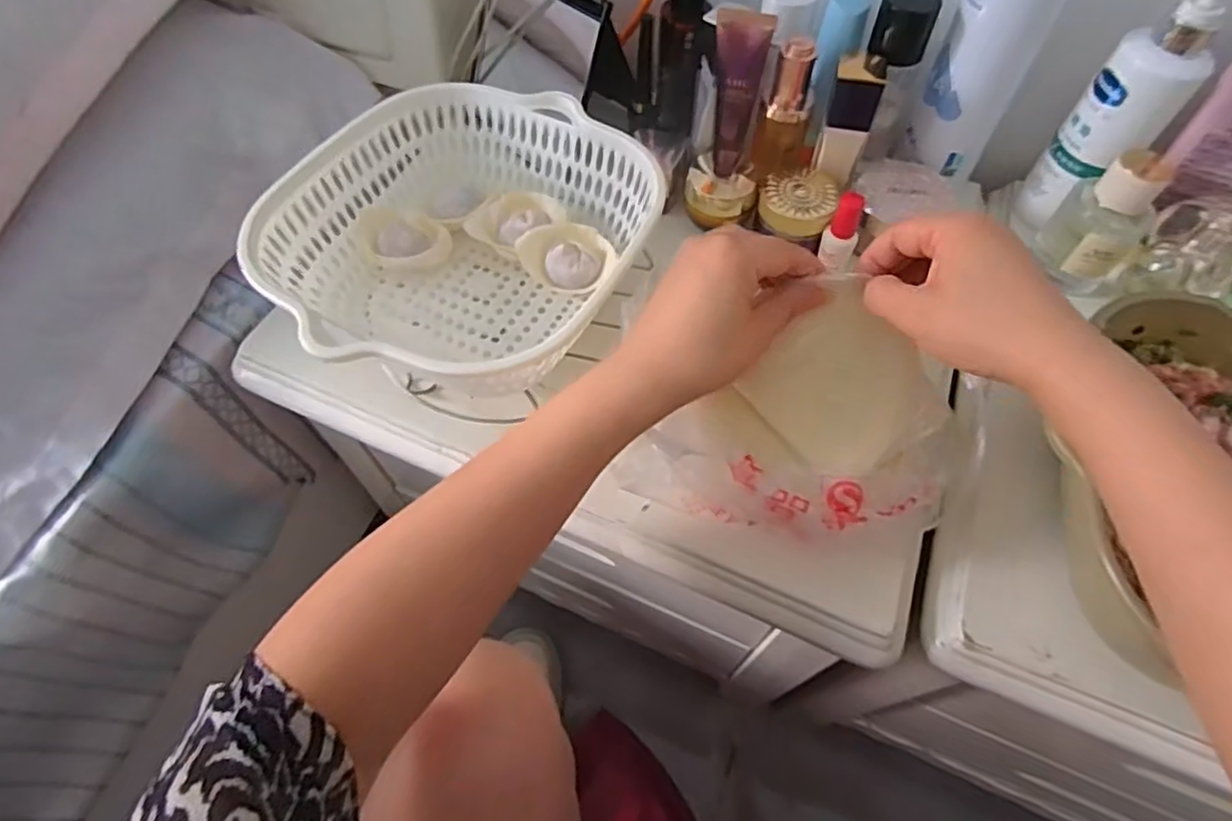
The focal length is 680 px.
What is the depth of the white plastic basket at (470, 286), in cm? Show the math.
Edge pixels: (237, 238), (647, 238)
True size ≈ 25.6 cm
Size in the image = 647 − 237 = 410 px
Distance from the camera = focal length × true size ÷ size in the image = 680 × 25.6 ÷ 410 = 42.5 cm
